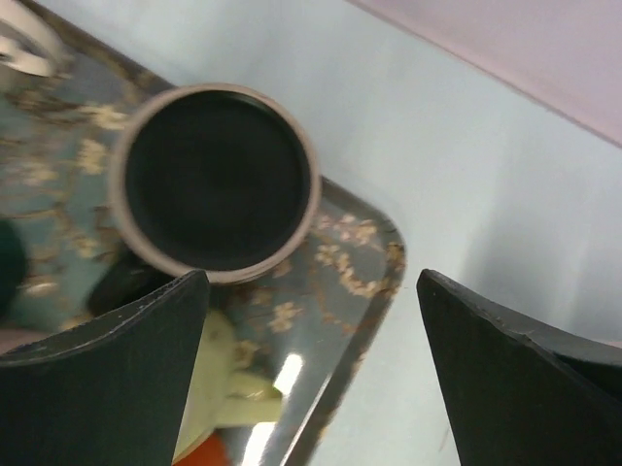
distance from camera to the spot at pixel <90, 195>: 28 centimeters.
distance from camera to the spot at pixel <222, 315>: 28 centimeters.
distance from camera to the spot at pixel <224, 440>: 28 centimeters.
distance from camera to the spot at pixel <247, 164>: 20 centimeters.
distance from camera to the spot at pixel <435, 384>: 31 centimeters.
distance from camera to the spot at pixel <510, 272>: 33 centimeters.
